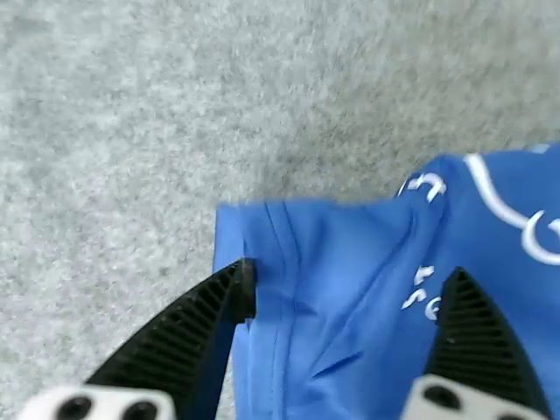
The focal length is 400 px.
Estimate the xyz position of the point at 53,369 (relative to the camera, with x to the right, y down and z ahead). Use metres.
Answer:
(-0.100, 0.075, 0.184)

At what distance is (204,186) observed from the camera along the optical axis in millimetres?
163

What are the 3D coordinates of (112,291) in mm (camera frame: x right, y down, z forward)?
(-69, 37, 176)

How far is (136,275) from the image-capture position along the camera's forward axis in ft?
0.57

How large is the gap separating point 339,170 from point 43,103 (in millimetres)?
121

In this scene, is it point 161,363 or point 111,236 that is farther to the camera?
point 111,236

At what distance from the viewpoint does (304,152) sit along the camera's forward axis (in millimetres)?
155

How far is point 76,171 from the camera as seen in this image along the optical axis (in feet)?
0.54

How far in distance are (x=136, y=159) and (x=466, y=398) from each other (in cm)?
13.9

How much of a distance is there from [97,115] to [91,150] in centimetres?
1.5

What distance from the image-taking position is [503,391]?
76 millimetres

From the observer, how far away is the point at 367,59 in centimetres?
15.1

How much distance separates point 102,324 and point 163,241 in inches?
1.92

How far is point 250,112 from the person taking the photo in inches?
6.10

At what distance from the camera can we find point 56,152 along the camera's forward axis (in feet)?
0.54

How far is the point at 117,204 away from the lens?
16.7 centimetres

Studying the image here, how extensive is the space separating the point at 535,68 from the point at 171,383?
0.520 feet

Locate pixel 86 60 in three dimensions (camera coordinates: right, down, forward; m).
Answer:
(-0.071, -0.057, 0.155)

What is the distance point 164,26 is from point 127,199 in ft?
0.23

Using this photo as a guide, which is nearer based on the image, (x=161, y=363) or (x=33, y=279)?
(x=161, y=363)
